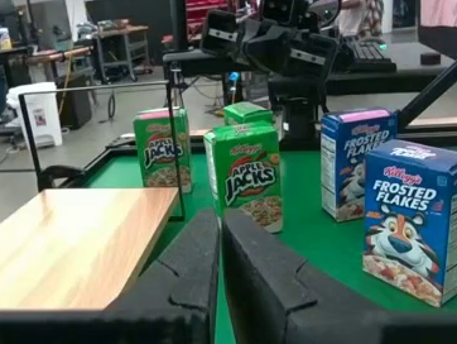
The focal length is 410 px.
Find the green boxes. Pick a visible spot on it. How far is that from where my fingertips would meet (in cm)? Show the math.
Where the fingertips would meet: at (219, 226), depth ≈ 11.0 cm
Green boxes: at (244, 170), depth ≈ 43.8 cm
Forward = object depth − fingertip depth = 43.8 − 11.0 = 32.8 cm
Right of the fingertips ≈ 5.7 cm
Down from the fingertips ≈ -0.2 cm
Total distance = √(forward² + right² + down²) = √(32.8² + 5.7² + (-0.2)²) = 33.3 cm
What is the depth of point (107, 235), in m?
0.421
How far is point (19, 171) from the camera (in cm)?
342.6
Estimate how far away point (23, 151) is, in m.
3.981
